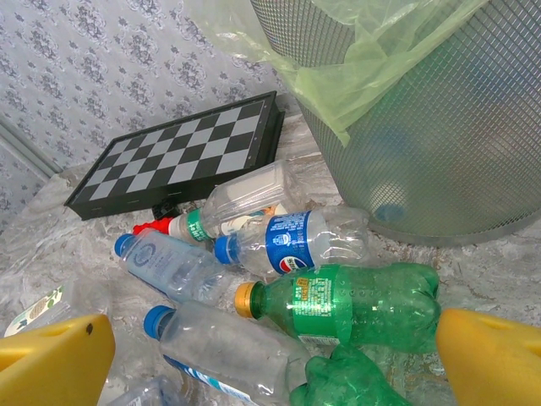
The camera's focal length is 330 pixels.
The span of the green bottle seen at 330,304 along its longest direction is sixteen centimetres.
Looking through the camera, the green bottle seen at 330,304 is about twenty-three centimetres away.
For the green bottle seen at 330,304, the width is five centimetres.
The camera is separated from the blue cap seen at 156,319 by thirty centimetres.
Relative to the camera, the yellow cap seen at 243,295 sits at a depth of twenty-eight centimetres.
